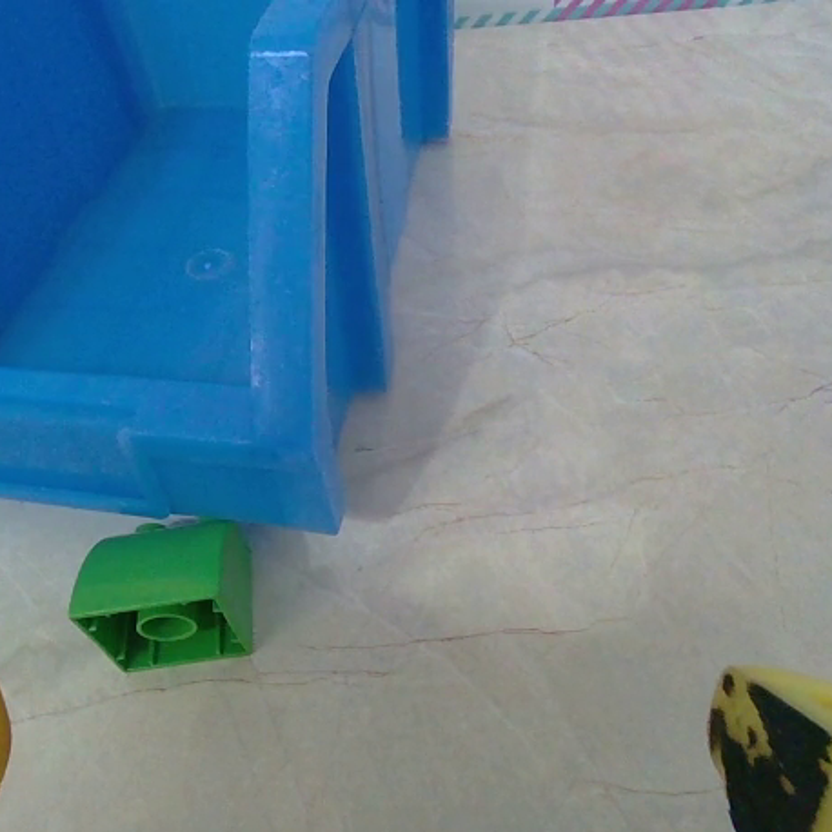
The horizontal and vertical correction to target the blue bin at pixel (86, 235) is 10 cm to the left and 2 cm up.
Measured along the approach axis, the fingertips are short of the blue bin by 21 cm.
